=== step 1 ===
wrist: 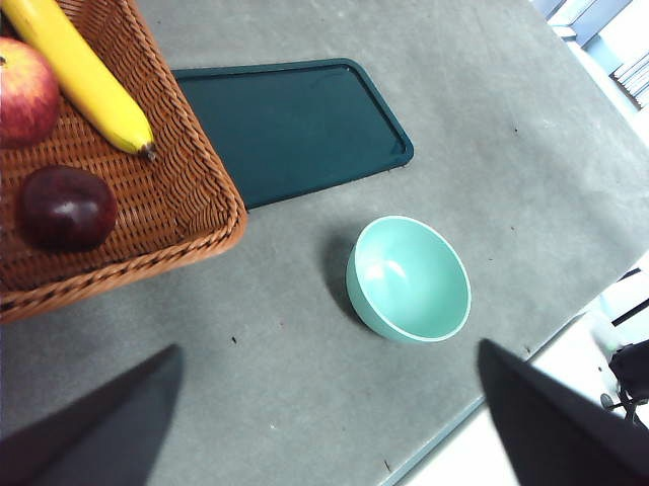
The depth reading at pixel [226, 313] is 37.1cm.
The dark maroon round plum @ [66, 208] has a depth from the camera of 28.8cm.
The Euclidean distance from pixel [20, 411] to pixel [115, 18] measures 32.1cm.
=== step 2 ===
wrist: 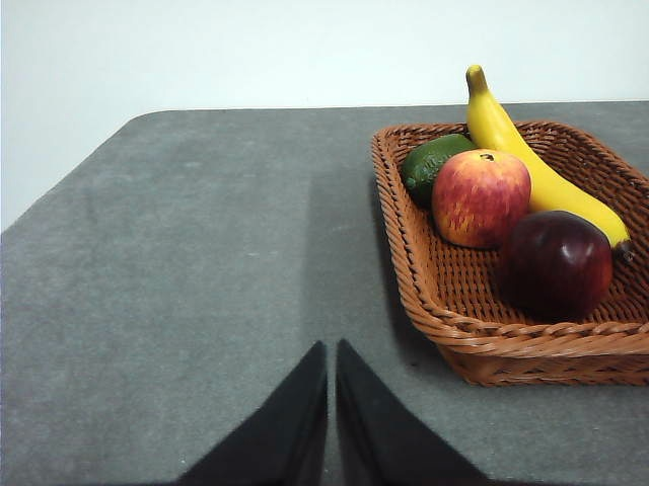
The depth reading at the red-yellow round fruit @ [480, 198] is 31.8cm.
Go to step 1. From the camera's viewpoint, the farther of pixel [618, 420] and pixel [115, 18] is pixel [115, 18].
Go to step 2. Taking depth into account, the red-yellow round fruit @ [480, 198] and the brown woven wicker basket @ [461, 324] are 13.4cm apart.
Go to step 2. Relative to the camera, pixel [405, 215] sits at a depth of 29.9cm.
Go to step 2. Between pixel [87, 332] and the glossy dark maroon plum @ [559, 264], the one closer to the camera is the glossy dark maroon plum @ [559, 264].
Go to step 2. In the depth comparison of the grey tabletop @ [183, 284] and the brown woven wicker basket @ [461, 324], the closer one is the brown woven wicker basket.
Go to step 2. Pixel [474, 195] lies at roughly 31.9cm from the camera.
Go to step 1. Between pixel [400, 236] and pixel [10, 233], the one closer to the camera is pixel [10, 233].
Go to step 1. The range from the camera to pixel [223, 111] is 46.5cm.
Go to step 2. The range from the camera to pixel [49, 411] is 24.2cm.
